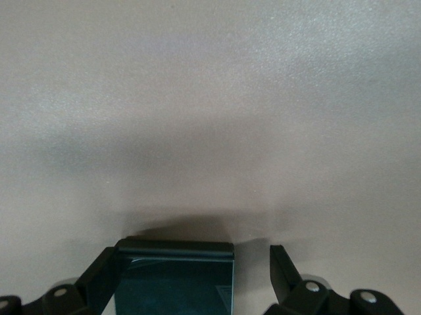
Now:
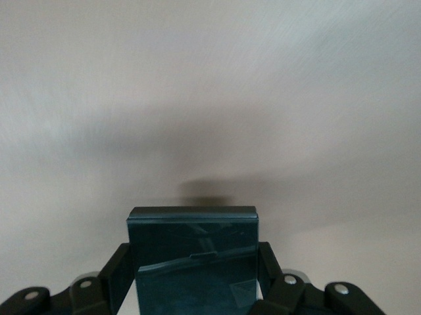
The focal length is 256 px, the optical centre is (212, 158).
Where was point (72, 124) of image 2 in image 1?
[69, 93]
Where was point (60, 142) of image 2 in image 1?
[52, 115]
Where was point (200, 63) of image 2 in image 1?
[234, 27]
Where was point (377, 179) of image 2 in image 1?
out of view
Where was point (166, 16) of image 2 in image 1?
out of view
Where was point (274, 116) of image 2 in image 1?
[318, 98]
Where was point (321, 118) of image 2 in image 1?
[375, 104]
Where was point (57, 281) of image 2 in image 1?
[31, 290]
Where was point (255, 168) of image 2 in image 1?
[289, 161]
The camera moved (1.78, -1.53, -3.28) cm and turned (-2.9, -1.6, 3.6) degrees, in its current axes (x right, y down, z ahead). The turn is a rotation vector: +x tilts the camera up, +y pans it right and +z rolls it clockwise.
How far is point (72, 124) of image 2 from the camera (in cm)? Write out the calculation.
Match in image 1: (69, 93)
Lens distortion: small
Without the rotation = (69, 93) rotated by (2.9, 1.6, -3.6) degrees = (72, 89)
Disparity in y = 89 − 124 = -35 px
Pixels from centre = 89 − 158 = -69 px
Depth = (focal length × move down − pixels from centre × move ahead) / disparity = (256 × (-1.53) − (-69) × (-3.28)) / (-35) = (-391.68 − 226.32) / (-35) = -618 / (-35) = 17.7 cm
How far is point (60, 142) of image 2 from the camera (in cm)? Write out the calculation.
Match in image 1: (52, 115)
Lens distortion: small
Without the rotation = (52, 115) rotated by (2.9, 1.6, -3.6) degrees = (58, 112)
Disparity in y = 112 − 142 = -30 px
Pixels from centre = 112 − 158 = -46 px
Depth = (focal length × move down − pixels from centre × move ahead) / disparity = (256 × (-1.53) − (-46) × (-3.28)) / (-30) = (-391.68 − 150.88) / (-30) = -542.56 / (-30) = 18.1 cm
